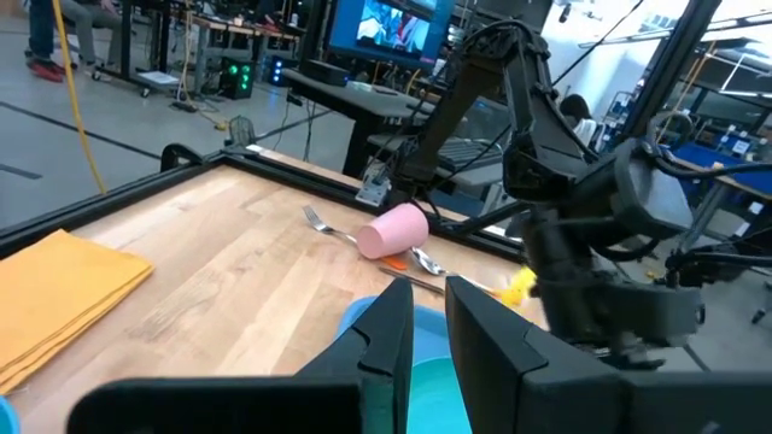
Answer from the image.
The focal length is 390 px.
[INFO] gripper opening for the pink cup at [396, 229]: 6.5 cm
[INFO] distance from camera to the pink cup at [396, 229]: 60.7 cm
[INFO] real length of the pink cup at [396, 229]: 12.3 cm
